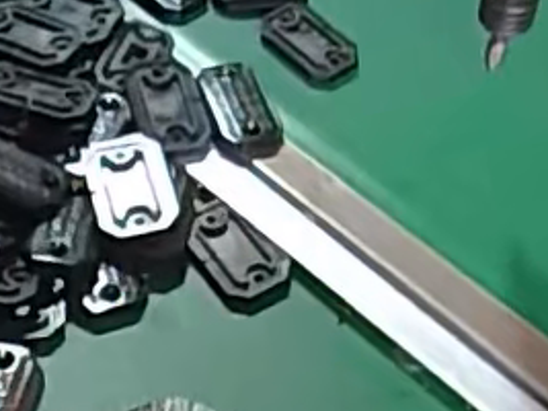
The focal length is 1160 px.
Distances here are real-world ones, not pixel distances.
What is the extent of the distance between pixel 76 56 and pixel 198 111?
0.051 m

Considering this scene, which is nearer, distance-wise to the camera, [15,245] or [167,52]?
[15,245]

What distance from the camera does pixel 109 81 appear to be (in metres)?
0.448

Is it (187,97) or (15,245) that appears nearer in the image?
(15,245)

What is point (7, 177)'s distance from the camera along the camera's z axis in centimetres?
40.5

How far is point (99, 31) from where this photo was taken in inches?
17.98

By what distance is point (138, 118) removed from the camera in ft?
1.443

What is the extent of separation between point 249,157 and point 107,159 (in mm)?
54

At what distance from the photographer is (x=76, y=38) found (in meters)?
0.452

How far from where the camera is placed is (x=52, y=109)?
1.405ft

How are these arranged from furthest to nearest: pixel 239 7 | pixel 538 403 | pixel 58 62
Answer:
pixel 239 7 → pixel 58 62 → pixel 538 403

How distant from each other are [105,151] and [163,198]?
3.0 cm

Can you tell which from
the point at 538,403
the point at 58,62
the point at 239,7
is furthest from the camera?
the point at 239,7

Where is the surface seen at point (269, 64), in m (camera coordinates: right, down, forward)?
(-0.002, -0.058, 0.483)

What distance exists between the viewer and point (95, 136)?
1.420ft

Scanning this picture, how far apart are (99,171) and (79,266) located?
3.9cm

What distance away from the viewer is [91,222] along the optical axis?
405 millimetres

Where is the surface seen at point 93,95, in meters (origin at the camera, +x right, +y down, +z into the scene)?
(-0.068, -0.041, 0.440)

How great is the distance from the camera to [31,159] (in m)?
0.412

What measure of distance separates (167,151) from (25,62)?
6.4cm

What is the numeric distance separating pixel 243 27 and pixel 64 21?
0.077m

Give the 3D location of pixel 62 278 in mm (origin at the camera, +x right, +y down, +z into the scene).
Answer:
(-72, 25, 395)
